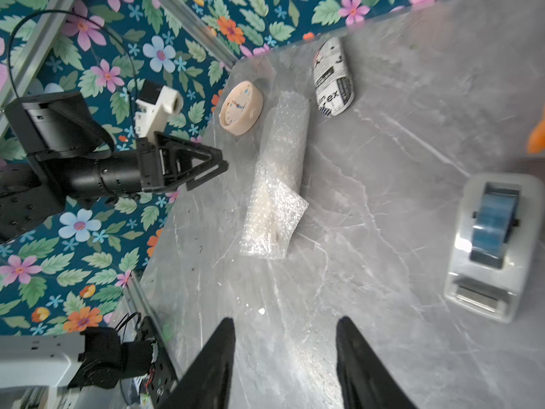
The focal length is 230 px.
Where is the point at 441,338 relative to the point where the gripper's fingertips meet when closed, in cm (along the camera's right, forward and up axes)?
(16.3, 12.7, -7.4)

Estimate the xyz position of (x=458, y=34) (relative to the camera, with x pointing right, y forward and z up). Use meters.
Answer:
(0.256, 0.306, 0.218)

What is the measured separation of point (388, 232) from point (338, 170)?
11.9cm

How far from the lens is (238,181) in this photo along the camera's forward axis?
1.751 feet

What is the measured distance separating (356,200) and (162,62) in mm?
716

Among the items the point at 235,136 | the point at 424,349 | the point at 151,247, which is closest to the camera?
the point at 424,349

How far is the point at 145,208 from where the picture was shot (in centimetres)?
77.8

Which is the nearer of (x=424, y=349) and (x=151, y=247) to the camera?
(x=424, y=349)

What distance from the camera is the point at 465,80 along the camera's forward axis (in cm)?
28.2

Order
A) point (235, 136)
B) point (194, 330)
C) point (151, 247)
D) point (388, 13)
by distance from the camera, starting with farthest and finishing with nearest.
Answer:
point (151, 247), point (235, 136), point (194, 330), point (388, 13)

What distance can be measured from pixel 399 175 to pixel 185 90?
0.72 m

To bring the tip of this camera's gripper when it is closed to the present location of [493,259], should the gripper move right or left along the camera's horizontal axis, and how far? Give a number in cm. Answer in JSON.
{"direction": "right", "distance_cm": 18.2}

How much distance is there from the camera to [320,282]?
1.067ft

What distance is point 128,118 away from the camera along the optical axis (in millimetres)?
685

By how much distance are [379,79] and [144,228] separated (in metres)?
0.79

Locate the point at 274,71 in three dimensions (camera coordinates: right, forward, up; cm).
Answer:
(0.5, 58.9, 32.3)

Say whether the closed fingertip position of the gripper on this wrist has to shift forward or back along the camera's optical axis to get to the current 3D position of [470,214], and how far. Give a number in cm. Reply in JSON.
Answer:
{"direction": "forward", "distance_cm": 10.4}

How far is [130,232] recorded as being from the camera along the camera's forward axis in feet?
2.52

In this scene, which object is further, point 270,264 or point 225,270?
point 225,270

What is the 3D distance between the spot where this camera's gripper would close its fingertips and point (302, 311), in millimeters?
255

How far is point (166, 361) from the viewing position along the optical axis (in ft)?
1.62

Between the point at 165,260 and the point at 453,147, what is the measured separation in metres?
0.68

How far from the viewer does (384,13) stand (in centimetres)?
40.4

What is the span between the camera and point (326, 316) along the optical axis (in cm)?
30.4

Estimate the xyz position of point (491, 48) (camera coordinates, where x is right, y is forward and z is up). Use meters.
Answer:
(0.270, 0.273, 0.179)

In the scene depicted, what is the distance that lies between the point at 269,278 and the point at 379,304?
0.18 meters

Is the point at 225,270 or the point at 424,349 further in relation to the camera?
the point at 225,270
